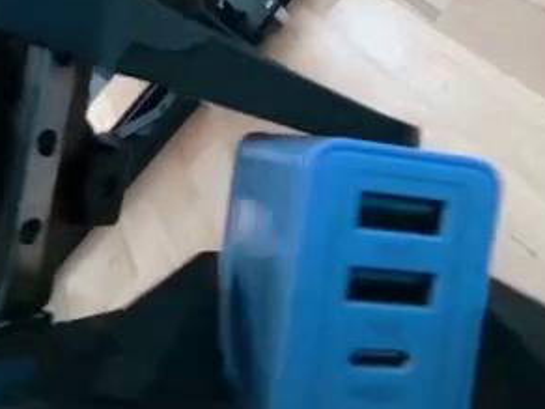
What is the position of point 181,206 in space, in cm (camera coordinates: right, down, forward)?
(-8.4, 0.1, 56.5)

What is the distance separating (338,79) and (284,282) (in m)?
0.435

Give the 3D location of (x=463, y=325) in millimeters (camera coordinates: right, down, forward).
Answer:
(25, 16, 79)

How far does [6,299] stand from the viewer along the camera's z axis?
0.136 meters

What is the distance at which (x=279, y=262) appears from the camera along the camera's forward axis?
0.081 metres

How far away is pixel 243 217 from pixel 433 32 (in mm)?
389

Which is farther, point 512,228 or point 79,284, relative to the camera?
point 79,284

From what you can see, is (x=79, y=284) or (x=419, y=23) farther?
(x=79, y=284)

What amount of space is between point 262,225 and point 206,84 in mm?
30

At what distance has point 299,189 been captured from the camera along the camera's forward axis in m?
0.077

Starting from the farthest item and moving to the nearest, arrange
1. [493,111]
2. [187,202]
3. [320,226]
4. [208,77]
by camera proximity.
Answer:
[187,202]
[493,111]
[208,77]
[320,226]

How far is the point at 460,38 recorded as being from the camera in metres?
0.428

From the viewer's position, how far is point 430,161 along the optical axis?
0.076m

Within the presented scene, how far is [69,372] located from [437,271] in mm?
45

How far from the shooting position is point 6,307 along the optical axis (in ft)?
0.447

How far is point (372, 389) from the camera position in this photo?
7.8cm

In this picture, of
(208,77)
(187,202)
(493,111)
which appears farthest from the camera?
(187,202)

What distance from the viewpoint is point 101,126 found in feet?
2.359

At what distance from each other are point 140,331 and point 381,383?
31 millimetres

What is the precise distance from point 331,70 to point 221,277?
0.425 meters

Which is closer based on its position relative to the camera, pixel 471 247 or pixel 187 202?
pixel 471 247

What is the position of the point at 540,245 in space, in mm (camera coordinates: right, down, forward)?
(148, 23, 337)

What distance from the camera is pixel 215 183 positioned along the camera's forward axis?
21.40 inches
